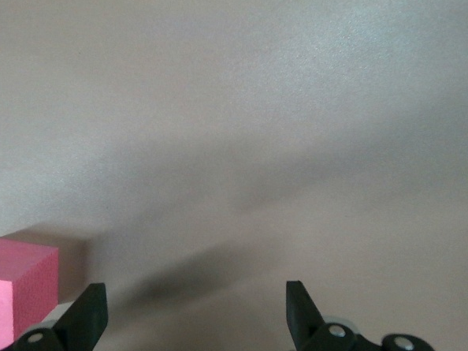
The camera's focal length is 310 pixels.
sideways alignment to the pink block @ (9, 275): 14.3 centimetres to the left
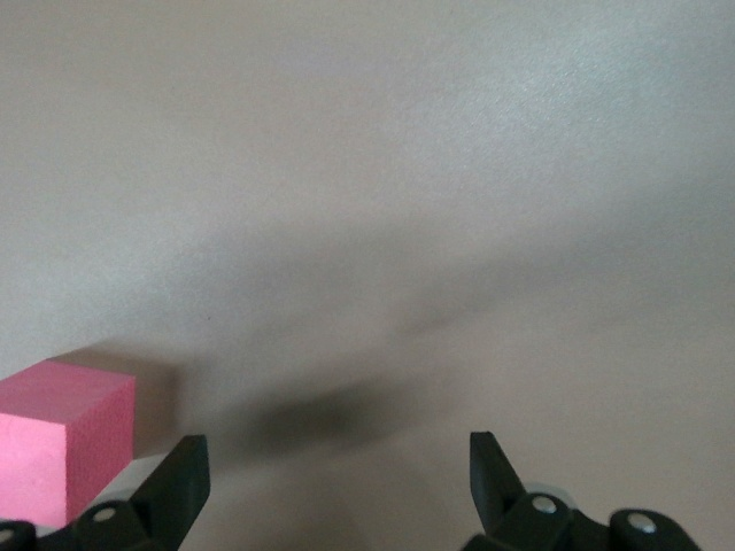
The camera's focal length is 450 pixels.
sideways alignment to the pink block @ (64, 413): 14.3 centimetres to the left
